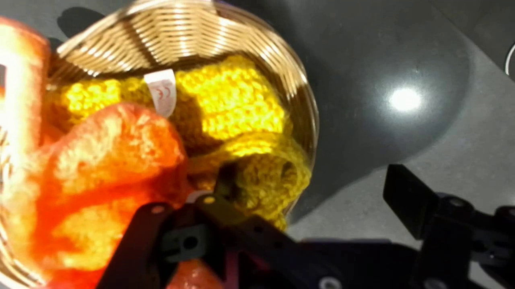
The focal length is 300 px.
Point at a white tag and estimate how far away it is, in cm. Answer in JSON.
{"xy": [159, 79], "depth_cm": 16.4}
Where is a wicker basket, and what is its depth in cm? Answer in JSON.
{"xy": [179, 34], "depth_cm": 18.1}
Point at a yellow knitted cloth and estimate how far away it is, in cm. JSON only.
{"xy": [229, 119], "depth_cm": 16.2}
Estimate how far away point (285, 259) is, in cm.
7.9
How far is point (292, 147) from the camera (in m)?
0.16
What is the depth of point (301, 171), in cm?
16.0
